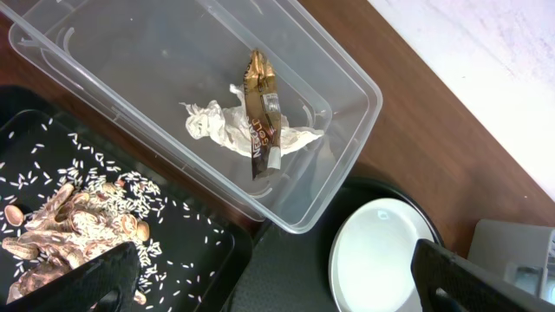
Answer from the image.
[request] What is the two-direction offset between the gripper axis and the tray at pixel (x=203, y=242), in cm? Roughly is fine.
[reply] left by 8 centimetres; down by 15 centimetres
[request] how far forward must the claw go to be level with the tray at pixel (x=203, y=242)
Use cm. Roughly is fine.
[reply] 17 centimetres
